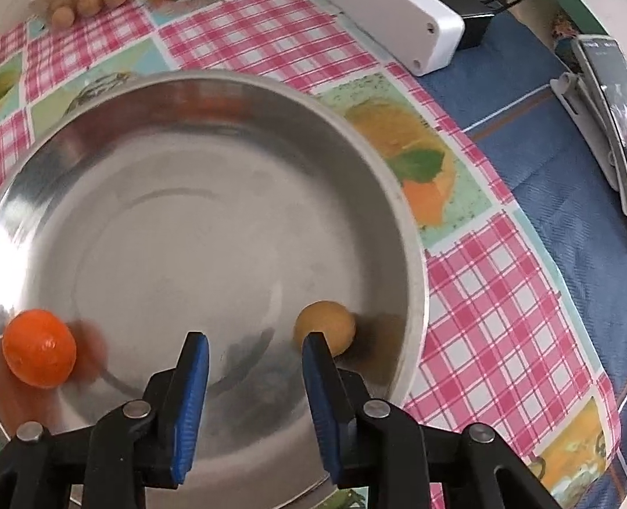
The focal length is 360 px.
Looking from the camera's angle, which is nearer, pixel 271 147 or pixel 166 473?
pixel 166 473

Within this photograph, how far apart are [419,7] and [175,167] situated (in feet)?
0.591

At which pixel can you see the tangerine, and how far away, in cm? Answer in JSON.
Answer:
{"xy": [39, 346], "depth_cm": 12.1}

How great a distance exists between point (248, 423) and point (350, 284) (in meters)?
0.080

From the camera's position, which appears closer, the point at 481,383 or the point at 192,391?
the point at 192,391

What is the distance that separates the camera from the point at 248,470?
13.5cm

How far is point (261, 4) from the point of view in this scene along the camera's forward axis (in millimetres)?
231

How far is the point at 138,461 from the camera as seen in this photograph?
5.8 cm

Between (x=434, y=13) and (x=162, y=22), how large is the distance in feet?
0.668

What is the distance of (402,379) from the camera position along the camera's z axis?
12.6 cm

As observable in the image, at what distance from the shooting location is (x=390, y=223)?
148mm

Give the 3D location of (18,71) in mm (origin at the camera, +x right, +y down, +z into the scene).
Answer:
(-268, -177, 214)

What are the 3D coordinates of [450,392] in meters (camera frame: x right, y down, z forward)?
(0.068, 0.066, 0.155)

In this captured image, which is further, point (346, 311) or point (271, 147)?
point (271, 147)

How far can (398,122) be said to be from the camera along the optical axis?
0.201 meters

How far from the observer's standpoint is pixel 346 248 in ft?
0.552

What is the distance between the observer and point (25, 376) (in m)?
0.120

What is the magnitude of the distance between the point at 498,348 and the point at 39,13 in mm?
430

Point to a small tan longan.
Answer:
(325,327)
